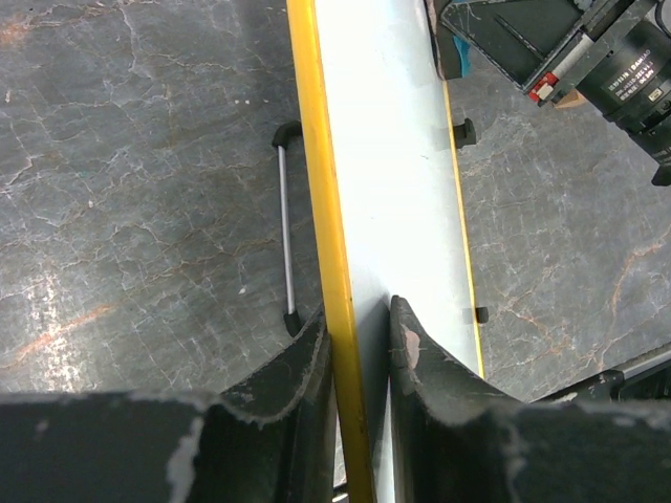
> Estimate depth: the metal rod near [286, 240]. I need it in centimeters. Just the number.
32.9
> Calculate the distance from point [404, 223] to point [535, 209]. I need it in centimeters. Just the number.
31.3
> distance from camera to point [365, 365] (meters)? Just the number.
0.114
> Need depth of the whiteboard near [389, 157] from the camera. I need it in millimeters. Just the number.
158
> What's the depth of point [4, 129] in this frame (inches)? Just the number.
10.6
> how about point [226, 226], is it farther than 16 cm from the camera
yep
